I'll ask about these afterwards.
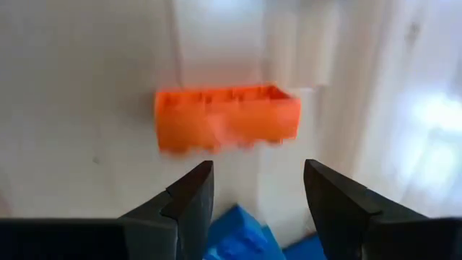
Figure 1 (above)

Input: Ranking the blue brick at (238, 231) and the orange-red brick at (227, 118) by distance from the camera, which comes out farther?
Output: The blue brick.
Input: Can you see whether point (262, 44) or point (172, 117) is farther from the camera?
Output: Point (262, 44).
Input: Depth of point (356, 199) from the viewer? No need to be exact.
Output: 3 inches.
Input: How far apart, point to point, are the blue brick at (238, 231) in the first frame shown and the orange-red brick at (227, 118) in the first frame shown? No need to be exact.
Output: 3 inches.
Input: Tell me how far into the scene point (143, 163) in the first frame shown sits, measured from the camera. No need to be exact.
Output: 5 inches.
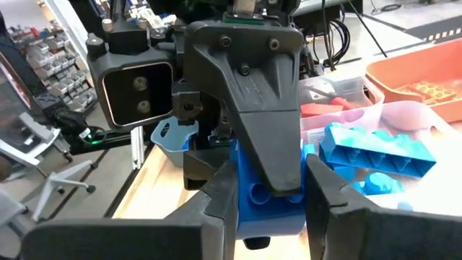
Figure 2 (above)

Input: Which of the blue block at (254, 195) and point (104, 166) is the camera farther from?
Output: Point (104, 166).
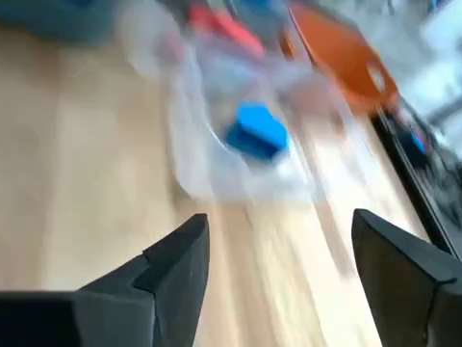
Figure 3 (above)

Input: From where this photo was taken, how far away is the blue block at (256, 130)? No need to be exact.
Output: 12 inches.
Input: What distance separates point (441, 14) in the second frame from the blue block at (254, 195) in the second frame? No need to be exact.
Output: 152 inches.
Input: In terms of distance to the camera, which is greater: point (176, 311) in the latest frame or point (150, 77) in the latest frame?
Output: Point (150, 77) in the latest frame.
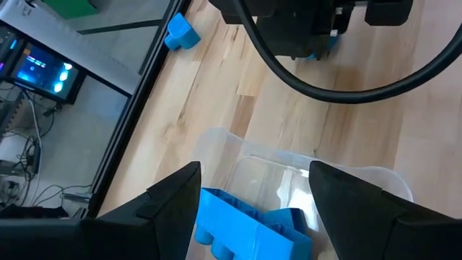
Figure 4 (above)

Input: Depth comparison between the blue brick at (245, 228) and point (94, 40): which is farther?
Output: Point (94, 40).
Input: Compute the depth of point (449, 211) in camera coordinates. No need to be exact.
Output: 8 inches.
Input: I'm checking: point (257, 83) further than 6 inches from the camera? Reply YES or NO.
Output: YES.
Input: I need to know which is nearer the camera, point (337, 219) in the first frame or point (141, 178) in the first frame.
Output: Point (337, 219) in the first frame.
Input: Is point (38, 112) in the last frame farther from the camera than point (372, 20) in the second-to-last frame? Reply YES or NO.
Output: NO.
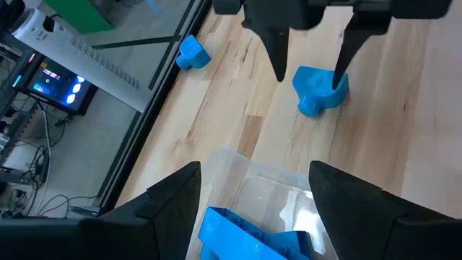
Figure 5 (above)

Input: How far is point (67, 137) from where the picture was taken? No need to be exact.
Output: 93 inches.
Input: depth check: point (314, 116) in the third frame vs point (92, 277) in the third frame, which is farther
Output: Point (314, 116) in the third frame.
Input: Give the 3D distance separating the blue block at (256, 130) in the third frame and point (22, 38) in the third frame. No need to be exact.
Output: 9 inches.
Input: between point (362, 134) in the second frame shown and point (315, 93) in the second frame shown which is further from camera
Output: Point (315, 93) in the second frame shown.
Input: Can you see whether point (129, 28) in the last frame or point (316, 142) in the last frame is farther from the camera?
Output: Point (129, 28) in the last frame.
